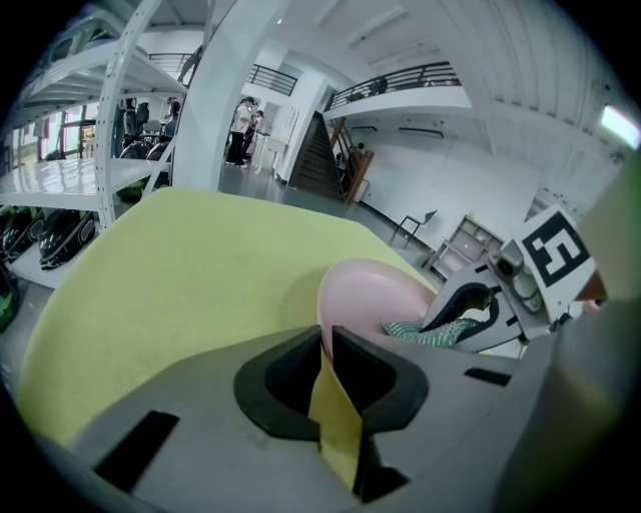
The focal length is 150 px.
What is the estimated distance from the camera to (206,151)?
541 mm

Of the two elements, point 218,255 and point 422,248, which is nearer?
point 218,255

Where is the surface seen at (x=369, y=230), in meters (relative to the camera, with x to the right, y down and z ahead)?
(0.166, -0.087, 0.537)

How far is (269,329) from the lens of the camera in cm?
13.0

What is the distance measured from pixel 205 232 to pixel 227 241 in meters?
0.039

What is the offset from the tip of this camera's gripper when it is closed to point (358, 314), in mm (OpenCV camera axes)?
(32, 15, 56)

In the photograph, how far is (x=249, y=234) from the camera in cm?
23.4

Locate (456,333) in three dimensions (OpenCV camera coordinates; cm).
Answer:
(13.2, 7.8, 11.2)

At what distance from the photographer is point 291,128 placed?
237.2 cm

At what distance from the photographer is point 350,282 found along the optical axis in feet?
0.649

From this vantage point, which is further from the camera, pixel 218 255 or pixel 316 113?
pixel 316 113

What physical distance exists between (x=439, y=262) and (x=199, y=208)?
133.62 inches

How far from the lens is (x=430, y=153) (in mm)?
2610

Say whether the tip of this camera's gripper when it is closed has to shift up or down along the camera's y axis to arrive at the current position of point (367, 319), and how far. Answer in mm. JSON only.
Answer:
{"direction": "down", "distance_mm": 22}

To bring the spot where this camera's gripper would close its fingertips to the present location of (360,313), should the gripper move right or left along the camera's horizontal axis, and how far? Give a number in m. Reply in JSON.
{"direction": "right", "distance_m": 0.035}

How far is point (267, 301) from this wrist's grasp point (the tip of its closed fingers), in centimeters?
8.1

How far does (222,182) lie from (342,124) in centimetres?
389.6

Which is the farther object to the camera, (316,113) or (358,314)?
(316,113)

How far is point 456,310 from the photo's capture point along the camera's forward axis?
0.148 meters

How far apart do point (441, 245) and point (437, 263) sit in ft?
1.227

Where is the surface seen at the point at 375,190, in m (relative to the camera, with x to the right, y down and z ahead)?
(1.415, -1.759, 3.877)

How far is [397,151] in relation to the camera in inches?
128.02

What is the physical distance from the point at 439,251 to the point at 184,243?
3290 mm

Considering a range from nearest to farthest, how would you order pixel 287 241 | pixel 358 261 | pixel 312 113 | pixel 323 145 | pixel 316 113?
pixel 358 261 < pixel 287 241 < pixel 312 113 < pixel 323 145 < pixel 316 113

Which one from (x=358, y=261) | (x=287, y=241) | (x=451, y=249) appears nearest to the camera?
(x=358, y=261)

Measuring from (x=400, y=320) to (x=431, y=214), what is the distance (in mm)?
3275

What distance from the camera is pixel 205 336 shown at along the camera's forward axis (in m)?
0.096
